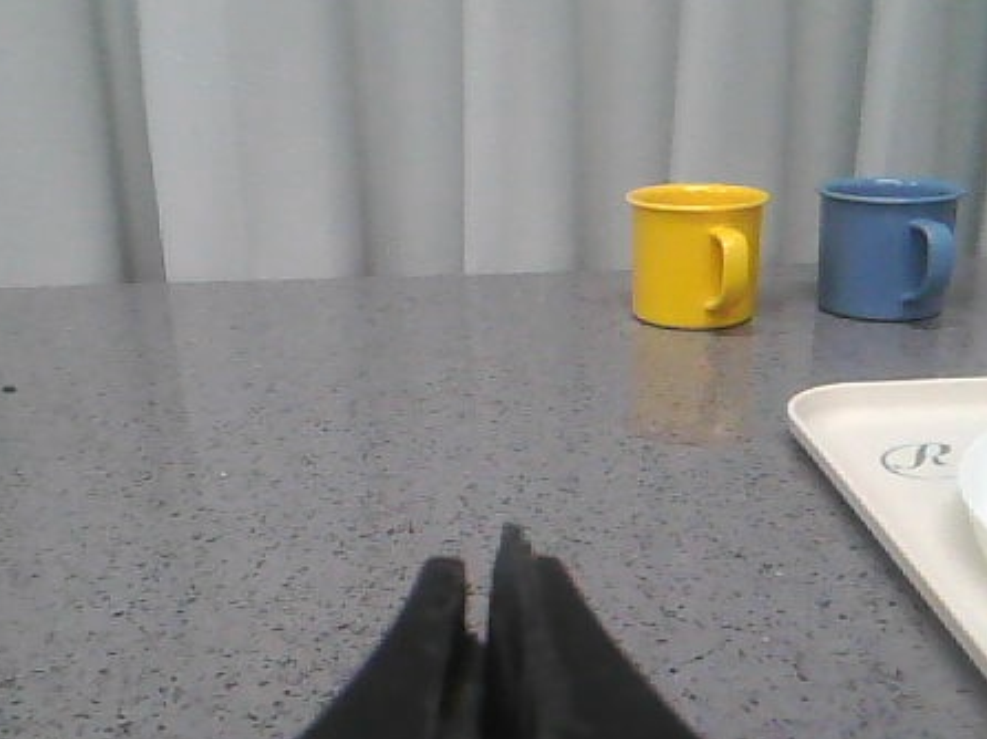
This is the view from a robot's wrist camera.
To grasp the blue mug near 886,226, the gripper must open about 7 centimetres.
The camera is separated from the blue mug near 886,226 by 56 centimetres.
